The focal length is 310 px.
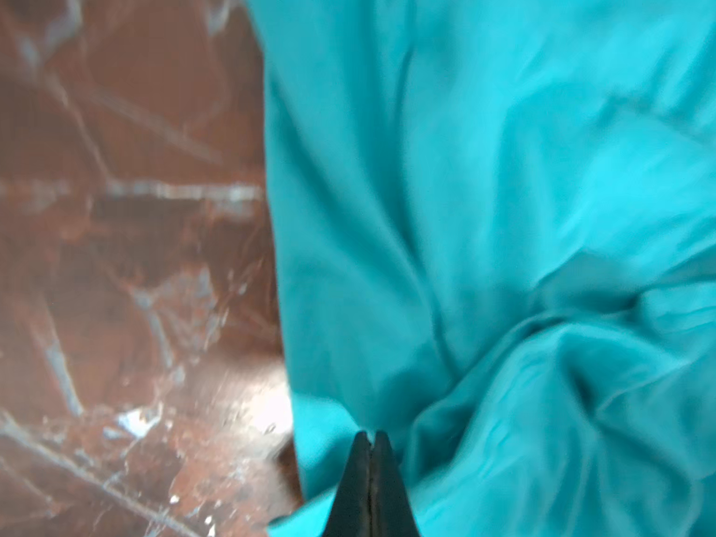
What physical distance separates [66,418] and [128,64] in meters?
0.106

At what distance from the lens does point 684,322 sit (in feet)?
0.372

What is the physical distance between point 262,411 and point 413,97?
0.114 meters

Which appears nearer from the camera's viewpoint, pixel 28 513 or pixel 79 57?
pixel 79 57

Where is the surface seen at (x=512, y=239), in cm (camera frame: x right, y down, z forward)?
(5.2, -0.9, 10.5)

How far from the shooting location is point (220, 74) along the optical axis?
0.095m

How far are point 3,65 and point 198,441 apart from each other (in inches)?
4.65

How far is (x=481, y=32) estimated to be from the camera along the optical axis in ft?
0.292

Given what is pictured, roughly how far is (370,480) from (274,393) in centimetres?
5.7

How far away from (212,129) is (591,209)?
0.411ft

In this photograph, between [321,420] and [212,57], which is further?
[321,420]

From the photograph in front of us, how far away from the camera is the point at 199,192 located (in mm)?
101

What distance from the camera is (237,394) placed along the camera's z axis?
4.56 inches

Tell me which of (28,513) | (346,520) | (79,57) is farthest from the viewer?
(28,513)

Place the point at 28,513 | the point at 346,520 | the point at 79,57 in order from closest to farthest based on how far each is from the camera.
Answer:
1. the point at 346,520
2. the point at 79,57
3. the point at 28,513

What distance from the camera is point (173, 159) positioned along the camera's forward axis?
9.8 cm

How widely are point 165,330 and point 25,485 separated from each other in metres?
0.068

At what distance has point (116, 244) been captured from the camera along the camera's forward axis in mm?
100

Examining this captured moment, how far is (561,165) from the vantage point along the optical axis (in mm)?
99

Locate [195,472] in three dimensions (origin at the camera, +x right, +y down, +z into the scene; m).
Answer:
(-0.060, 0.071, 0.119)

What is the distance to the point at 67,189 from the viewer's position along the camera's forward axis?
0.312ft

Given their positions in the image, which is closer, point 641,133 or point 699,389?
point 641,133

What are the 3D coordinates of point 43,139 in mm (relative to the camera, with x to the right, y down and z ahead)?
(-87, -33, 92)
